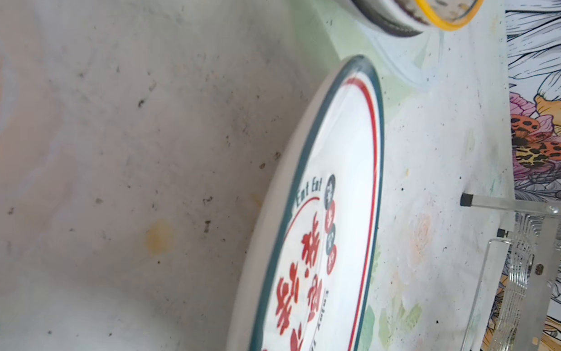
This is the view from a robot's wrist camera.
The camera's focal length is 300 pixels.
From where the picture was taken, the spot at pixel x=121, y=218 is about 100 mm away.
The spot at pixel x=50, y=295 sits 85 mm from the camera.
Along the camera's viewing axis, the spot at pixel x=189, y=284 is 123 mm out.
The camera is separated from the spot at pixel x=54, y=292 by 85 mm.
